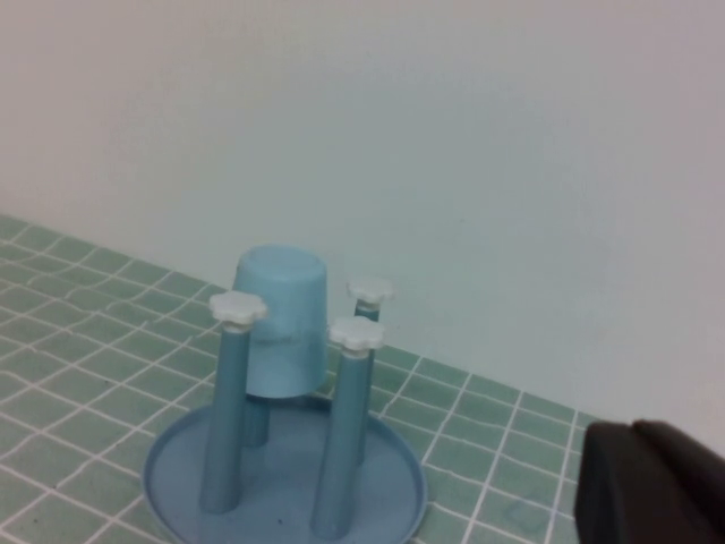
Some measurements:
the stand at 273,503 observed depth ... 422 mm
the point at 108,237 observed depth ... 690 mm
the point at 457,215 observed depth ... 523 mm
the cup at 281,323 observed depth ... 365 mm
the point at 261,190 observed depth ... 590 mm
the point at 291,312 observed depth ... 365 mm
